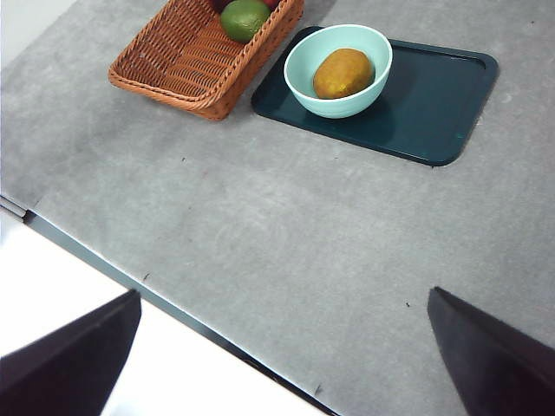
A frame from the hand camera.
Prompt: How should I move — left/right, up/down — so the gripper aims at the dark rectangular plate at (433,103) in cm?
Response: right by 16.8 centimeters, then up by 2.1 centimeters

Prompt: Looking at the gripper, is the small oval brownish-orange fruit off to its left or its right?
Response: right

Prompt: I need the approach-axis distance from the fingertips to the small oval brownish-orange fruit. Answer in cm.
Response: 35.9 centimeters

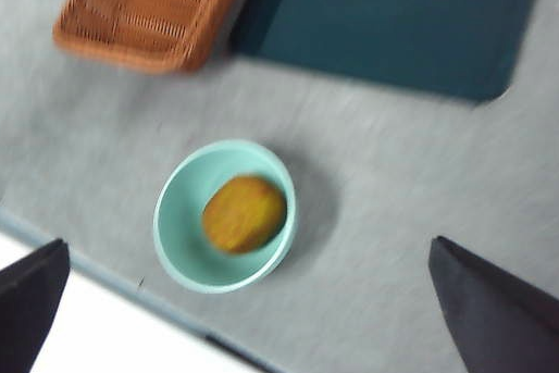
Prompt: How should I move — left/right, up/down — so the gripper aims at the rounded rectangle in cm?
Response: right by 13.6 centimeters, then up by 1.4 centimeters

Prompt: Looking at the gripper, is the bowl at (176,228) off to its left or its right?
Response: left

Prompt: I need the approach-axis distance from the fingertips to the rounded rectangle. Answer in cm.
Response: 35.5 centimeters

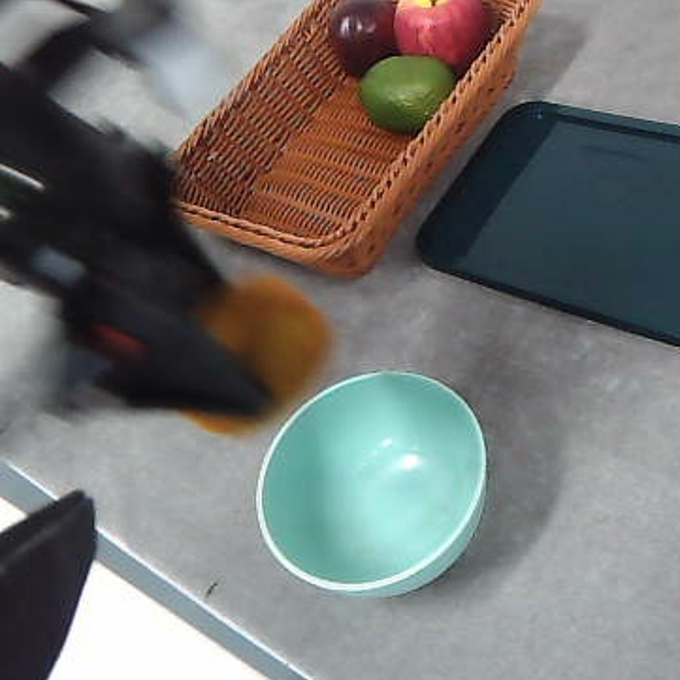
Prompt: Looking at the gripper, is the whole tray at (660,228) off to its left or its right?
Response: right

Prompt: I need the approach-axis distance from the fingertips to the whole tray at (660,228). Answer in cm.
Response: 40.6 centimeters

